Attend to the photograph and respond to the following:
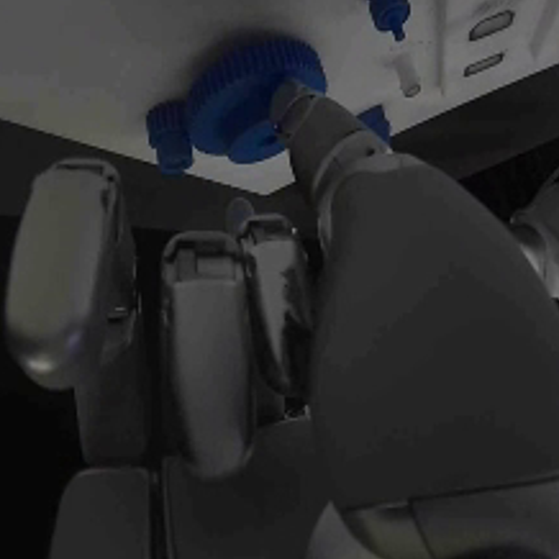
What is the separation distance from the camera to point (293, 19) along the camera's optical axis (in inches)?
4.39

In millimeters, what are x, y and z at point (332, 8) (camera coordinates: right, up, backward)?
(18, 80, -110)

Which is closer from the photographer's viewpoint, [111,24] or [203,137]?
[111,24]

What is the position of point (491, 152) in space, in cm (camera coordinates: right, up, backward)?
(30.5, 14.1, -42.1)

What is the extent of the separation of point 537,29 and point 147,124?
209mm

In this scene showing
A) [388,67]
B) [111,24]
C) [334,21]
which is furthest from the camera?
[388,67]

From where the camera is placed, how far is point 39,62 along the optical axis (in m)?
0.091

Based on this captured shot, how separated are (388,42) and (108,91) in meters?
0.122

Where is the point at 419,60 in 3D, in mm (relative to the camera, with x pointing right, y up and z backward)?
(72, 92, -155)

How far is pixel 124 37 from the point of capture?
97mm

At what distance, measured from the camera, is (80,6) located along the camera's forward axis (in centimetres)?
7.9

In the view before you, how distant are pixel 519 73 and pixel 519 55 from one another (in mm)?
38

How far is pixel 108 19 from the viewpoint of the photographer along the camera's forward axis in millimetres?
88

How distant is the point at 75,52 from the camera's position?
94mm

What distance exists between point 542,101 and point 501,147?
146 mm

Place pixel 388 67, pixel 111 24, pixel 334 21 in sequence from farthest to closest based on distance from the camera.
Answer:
pixel 388 67
pixel 334 21
pixel 111 24

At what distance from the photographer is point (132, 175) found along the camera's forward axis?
185 millimetres

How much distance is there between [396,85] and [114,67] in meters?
0.149

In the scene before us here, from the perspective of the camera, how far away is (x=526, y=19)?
0.385ft

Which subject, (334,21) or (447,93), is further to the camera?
(447,93)

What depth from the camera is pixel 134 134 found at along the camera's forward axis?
14.9 centimetres

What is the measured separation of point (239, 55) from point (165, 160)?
0.049 metres

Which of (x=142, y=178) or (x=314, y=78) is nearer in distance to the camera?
(x=314, y=78)
